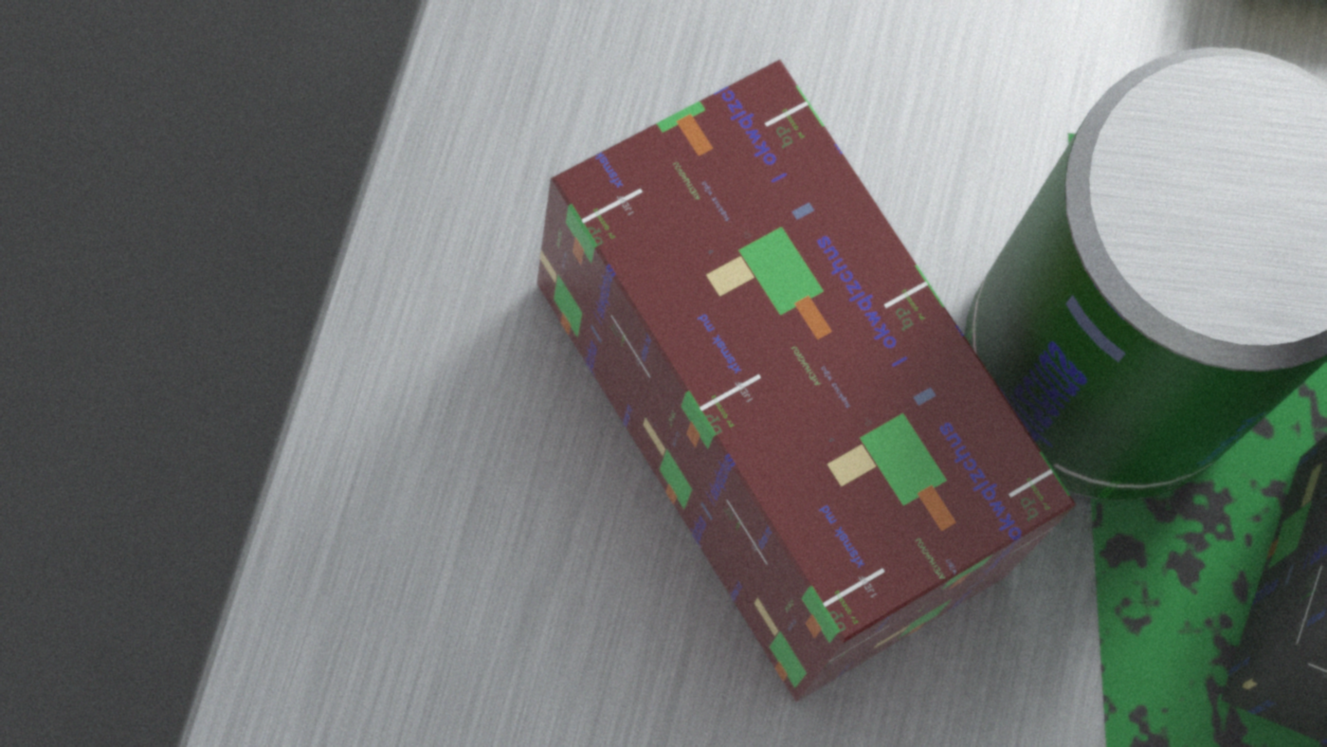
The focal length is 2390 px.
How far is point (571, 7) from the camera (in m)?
0.627
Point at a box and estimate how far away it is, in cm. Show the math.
Pixel: (791, 377)
Edges: (642, 129), (942, 614)
Apparent size = √((942 − 642)² + (614 − 129)²) = 570 px
True size ≈ 13.2 cm
Depth = focal length × true size ÷ apparent size = 2390 × 13.2 ÷ 570 = 55.3 cm
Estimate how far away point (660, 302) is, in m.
0.529
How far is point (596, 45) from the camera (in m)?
0.624
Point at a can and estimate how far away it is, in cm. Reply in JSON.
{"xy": [1166, 273], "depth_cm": 49.8}
